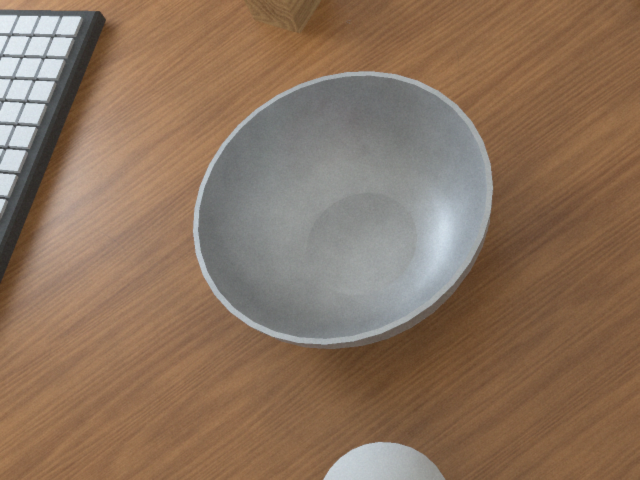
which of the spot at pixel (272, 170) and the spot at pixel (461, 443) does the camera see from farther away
The spot at pixel (272, 170).
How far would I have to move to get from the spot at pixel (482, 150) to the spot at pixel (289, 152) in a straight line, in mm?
129 millimeters.
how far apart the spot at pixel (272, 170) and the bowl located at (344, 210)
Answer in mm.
50 millimeters.
